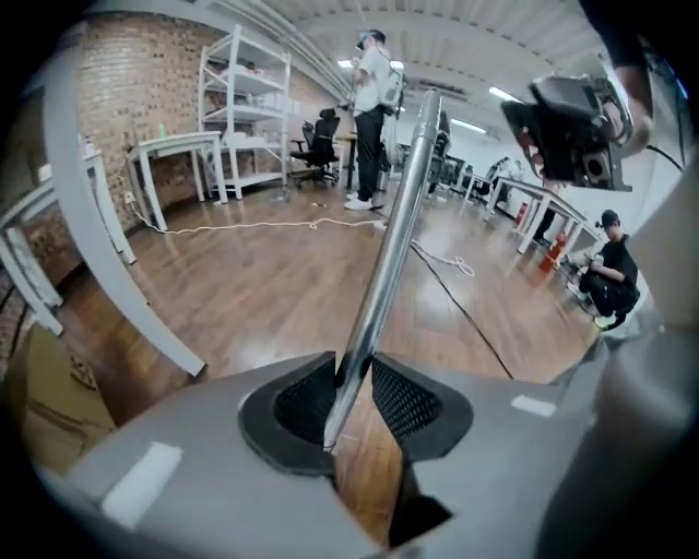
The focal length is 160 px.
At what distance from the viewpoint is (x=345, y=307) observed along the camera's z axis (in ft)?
1.96

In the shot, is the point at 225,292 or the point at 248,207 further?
the point at 248,207

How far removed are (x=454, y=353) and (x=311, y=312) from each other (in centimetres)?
51.2

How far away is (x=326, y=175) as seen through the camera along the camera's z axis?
3.04 m

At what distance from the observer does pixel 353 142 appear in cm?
193.5

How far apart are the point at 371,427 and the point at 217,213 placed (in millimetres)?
1827

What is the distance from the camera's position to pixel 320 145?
190.1 centimetres

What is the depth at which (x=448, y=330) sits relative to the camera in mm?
549

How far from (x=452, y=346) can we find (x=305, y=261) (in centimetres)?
72.4

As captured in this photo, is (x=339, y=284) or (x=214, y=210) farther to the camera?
(x=214, y=210)

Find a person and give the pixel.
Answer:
(369, 120)

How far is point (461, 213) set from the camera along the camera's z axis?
2142 millimetres

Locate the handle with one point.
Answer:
[392, 240]

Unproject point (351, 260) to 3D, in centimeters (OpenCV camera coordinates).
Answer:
(-1.1, -8.1, 84.3)

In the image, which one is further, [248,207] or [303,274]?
[248,207]

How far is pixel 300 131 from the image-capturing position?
293.5 cm

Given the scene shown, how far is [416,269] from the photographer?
842mm

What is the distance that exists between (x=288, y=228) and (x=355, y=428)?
3.643ft

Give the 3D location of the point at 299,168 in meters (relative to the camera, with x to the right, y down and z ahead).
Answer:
(-1.284, -2.590, 3.462)
